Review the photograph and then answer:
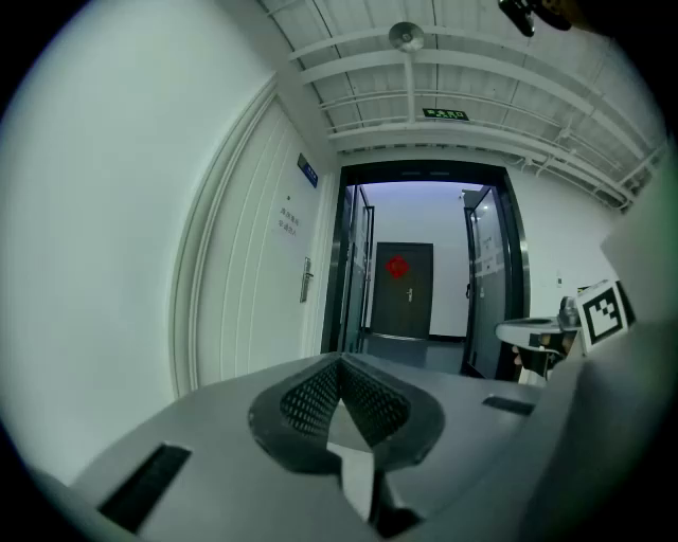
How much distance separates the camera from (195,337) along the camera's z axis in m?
0.44

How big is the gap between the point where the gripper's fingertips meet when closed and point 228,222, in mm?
730

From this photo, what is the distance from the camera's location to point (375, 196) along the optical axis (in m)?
4.28

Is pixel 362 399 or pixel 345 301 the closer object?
pixel 362 399

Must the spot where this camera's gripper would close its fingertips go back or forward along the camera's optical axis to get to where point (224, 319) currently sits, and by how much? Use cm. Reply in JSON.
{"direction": "forward", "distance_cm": 47.6}

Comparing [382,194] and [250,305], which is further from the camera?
[382,194]

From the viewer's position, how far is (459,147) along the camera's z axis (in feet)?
4.41

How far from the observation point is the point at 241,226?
0.66m

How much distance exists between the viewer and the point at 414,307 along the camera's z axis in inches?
136.57

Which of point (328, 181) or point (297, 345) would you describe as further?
point (328, 181)

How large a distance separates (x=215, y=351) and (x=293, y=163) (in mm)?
1204

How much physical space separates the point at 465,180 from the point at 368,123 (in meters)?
1.28

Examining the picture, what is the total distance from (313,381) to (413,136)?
6.693 ft

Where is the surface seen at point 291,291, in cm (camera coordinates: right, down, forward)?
(-31.1, 14.0, 105.2)

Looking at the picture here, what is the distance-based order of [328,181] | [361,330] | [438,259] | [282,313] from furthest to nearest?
[438,259] → [361,330] → [328,181] → [282,313]

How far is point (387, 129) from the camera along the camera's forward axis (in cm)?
121.3

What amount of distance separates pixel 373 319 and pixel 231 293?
3.53 meters

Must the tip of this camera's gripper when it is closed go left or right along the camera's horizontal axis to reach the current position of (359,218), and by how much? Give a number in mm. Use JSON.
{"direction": "right", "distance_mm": 262}

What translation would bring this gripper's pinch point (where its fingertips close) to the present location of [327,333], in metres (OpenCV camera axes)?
(-0.102, 0.540, 1.330)

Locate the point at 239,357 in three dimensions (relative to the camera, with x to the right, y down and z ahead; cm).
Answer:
(-47.1, 41.7, 64.5)

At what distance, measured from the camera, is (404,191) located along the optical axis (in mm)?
4045

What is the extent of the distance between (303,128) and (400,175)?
1227mm

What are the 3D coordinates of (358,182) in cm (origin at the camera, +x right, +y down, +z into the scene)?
(25.9, -111.0, 184.4)

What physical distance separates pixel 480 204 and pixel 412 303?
249.1 centimetres

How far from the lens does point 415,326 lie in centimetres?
338.1

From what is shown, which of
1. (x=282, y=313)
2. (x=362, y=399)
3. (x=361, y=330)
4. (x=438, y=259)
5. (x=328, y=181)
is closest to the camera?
(x=362, y=399)

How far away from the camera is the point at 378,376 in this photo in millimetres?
75
